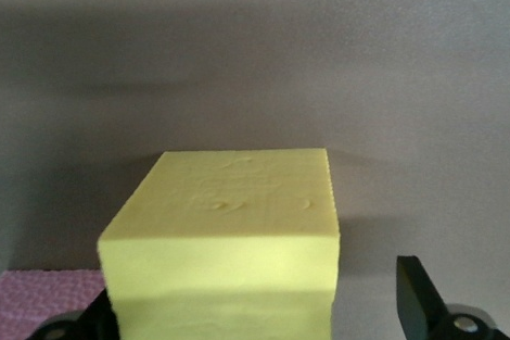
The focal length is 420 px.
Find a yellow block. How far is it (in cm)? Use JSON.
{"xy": [218, 254], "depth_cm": 10.4}
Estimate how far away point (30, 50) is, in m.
0.15
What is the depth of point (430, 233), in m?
0.17
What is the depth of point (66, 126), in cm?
15.5
